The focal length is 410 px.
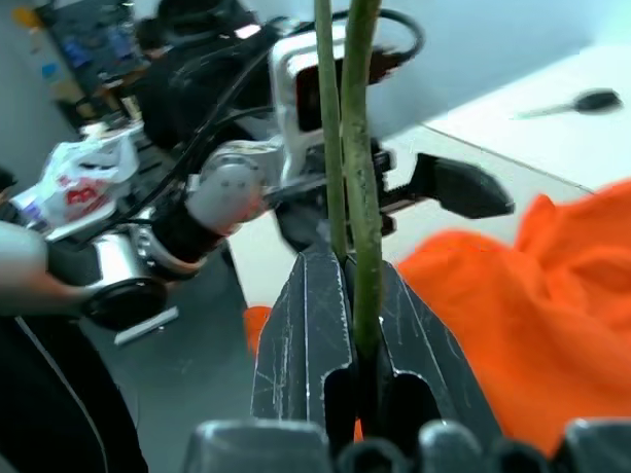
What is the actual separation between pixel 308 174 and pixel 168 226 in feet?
0.45

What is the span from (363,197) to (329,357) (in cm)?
2.5

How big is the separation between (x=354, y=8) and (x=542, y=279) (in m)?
0.30

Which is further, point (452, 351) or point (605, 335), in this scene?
point (605, 335)

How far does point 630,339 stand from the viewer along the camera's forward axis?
0.27 meters

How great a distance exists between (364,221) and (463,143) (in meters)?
0.58

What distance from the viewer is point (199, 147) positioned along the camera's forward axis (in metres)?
0.30

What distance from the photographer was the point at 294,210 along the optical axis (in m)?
0.24

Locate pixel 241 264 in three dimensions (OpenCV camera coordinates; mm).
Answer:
(-92, 35, 503)

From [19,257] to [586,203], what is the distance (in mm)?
451

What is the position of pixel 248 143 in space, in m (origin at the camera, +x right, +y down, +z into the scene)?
(-0.048, -0.067, 0.290)

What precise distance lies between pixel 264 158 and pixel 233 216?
4.9cm

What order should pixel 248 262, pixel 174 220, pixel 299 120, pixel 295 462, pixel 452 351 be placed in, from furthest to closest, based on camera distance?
pixel 248 262
pixel 174 220
pixel 299 120
pixel 452 351
pixel 295 462

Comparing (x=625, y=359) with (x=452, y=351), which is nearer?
(x=452, y=351)

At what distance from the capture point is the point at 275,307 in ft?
0.24

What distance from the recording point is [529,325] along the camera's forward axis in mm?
279

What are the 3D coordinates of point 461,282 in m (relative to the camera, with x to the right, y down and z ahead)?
(0.123, 0.038, 0.343)

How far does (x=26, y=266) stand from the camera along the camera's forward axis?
282mm

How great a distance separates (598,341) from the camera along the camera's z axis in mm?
246

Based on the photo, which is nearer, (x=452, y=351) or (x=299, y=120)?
(x=452, y=351)

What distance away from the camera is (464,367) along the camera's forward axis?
0.06 meters

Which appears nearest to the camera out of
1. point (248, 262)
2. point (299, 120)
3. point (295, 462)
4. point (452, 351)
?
point (295, 462)

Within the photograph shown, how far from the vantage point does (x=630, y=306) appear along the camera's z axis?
11.26 inches
